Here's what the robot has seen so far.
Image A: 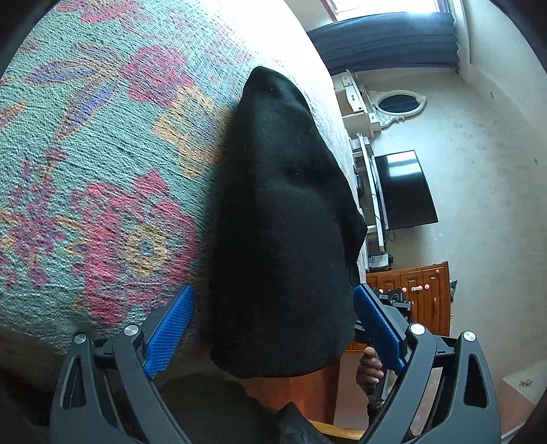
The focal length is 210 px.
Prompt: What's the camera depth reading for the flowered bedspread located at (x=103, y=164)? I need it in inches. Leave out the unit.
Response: 2.3

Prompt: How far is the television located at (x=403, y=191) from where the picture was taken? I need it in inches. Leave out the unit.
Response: 59.8

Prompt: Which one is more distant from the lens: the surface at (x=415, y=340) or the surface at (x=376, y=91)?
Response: surface at (x=376, y=91)

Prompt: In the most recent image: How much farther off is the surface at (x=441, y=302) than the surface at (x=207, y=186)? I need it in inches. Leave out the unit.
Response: 33.0

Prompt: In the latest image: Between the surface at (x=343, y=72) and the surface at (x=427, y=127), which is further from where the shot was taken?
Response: surface at (x=343, y=72)

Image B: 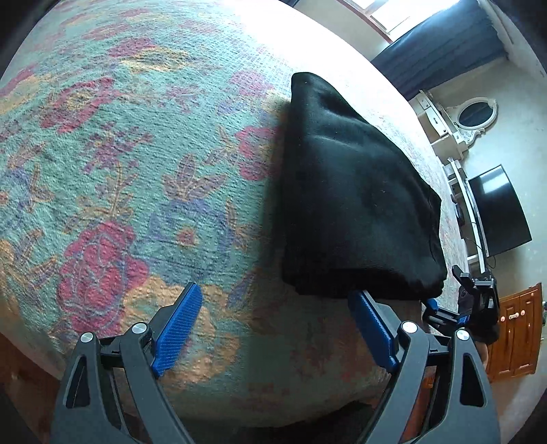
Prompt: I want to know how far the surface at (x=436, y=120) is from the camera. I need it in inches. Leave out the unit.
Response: 63.5

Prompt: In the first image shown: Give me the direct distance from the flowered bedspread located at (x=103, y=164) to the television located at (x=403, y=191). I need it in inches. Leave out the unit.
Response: 74.7

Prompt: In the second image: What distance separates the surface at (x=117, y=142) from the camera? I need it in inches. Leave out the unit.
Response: 3.8

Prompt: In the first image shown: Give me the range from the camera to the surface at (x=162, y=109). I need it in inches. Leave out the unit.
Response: 3.4

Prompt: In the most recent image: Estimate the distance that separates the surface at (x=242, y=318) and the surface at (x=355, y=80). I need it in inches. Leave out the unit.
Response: 25.9

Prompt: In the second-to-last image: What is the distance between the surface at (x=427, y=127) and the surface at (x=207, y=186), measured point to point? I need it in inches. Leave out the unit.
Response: 107.0

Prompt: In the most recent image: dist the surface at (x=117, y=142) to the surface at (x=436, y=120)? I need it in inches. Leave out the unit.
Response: 108.7

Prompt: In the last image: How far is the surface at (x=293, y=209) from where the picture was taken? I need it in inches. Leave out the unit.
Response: 4.7

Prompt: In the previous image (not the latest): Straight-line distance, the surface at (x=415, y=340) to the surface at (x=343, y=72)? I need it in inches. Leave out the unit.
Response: 129.5

